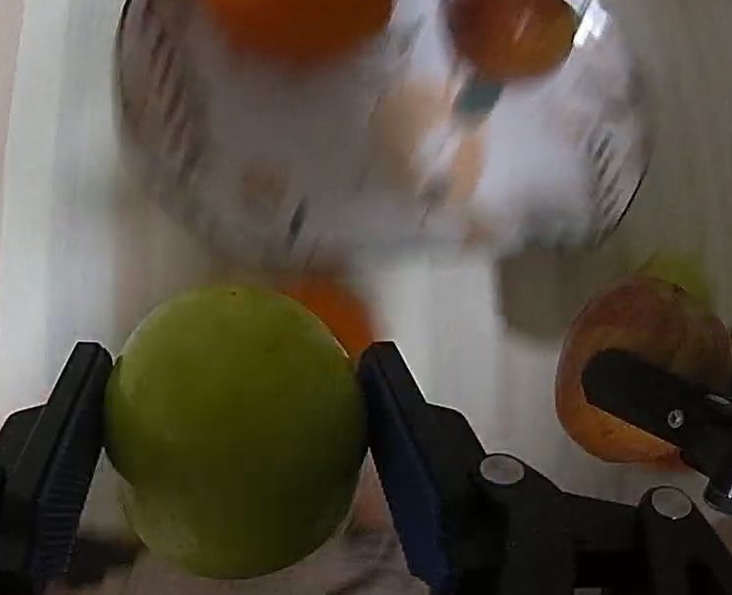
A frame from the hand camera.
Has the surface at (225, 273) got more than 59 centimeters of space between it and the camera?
No.
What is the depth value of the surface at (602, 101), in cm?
Roughly 30.4 centimeters.
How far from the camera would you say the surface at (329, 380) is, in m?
Roughly 0.100 meters.
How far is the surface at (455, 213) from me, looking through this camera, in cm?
Roughly 26.8 centimeters.
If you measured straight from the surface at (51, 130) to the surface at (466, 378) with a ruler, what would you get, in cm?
Roughly 22.4 centimeters.
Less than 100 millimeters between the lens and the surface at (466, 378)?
No.
